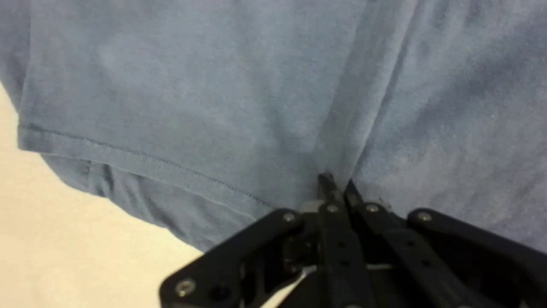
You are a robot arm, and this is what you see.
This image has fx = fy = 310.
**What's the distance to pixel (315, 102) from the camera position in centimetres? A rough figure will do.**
Roughly 19 cm.

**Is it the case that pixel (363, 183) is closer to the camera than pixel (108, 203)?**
Yes

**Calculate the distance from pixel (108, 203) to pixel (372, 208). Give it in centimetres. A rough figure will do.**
It's about 22 cm.

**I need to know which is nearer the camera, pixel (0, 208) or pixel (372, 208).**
It's pixel (372, 208).

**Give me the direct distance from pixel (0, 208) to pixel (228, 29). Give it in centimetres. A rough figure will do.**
Straight line: 26 cm.

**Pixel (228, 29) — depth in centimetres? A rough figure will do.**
That's 18 cm.

